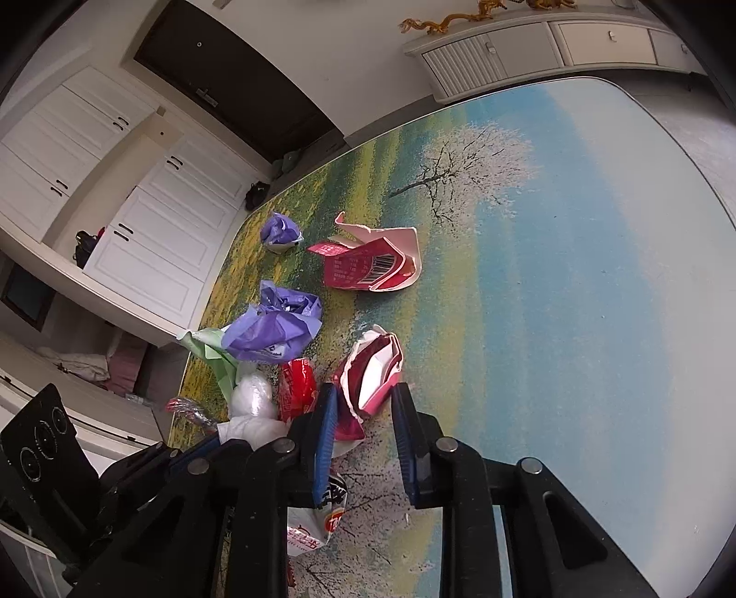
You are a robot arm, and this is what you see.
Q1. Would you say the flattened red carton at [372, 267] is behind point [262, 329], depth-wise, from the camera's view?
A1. yes

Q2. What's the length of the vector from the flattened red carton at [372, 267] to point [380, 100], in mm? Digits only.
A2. 1495

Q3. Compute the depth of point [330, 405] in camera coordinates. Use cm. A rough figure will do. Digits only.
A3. 10

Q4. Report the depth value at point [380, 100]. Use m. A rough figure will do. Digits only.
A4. 1.15

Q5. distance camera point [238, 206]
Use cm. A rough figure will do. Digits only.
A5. 206

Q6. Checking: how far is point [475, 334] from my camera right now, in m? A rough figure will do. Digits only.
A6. 0.13

